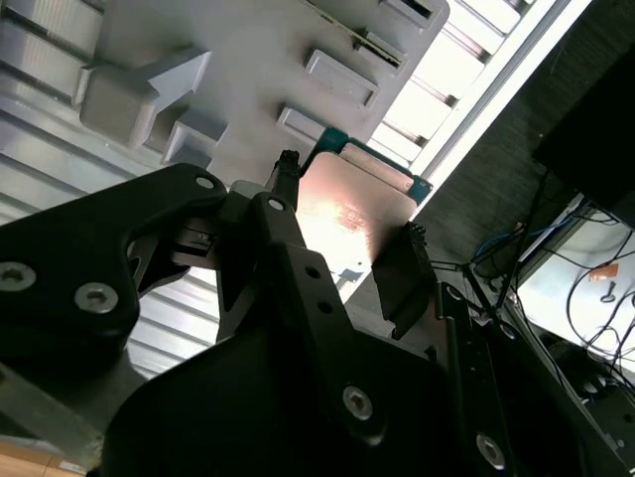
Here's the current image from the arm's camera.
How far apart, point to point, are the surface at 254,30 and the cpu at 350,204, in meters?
approximately 0.209 m
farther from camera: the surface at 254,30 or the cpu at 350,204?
the surface at 254,30
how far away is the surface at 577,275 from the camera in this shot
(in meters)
approximately 1.307 m
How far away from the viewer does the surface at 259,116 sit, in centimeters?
approximately 31.9 cm
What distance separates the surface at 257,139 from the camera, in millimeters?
approximately 328 mm
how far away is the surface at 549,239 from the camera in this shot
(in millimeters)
approximately 1226 mm
